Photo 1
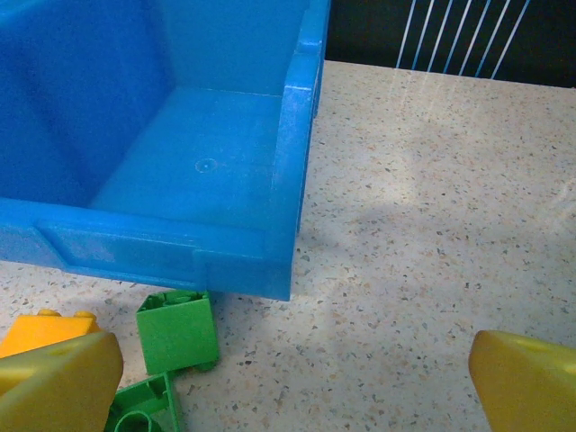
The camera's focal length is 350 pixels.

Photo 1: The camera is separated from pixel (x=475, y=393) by 0.16 m.
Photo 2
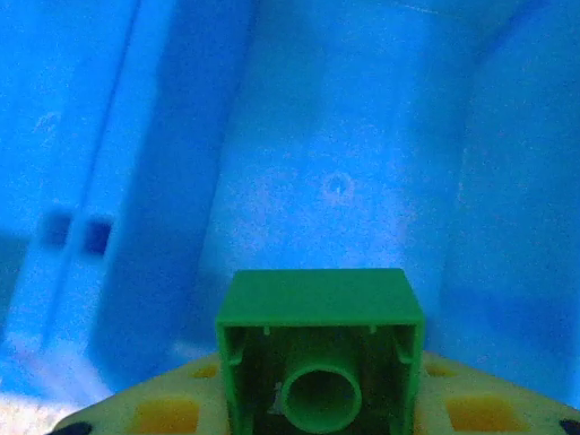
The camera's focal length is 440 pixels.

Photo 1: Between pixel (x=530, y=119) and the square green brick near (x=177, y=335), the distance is 0.36 m.
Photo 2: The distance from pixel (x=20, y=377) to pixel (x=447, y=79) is 0.24 m.
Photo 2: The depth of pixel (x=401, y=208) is 0.23 m.
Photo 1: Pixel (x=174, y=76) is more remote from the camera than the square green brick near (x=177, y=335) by 0.17 m.
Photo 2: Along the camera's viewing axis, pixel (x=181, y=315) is 0.22 m out.
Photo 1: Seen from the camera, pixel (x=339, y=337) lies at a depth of 0.18 m.
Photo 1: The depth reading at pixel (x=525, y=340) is 0.08 m.
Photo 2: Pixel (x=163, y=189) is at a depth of 0.15 m.
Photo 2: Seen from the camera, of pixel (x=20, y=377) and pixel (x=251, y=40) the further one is pixel (x=251, y=40).
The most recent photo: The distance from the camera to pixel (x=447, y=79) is 0.24 m.
